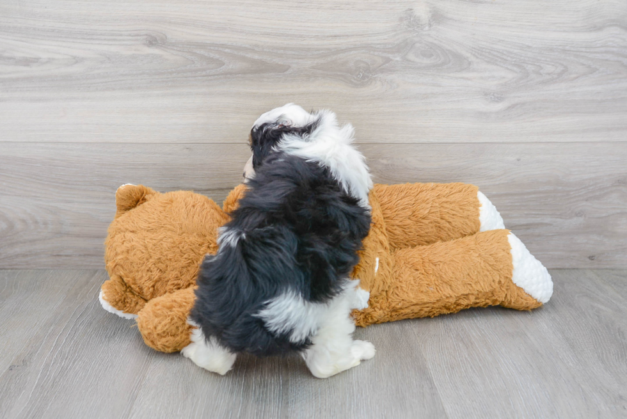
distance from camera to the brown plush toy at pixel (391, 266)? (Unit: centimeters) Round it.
72

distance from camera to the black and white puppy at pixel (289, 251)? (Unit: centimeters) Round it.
58

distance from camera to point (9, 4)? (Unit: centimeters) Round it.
75

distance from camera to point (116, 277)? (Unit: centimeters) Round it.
69

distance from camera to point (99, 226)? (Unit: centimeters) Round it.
84

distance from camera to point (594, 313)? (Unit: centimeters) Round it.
76

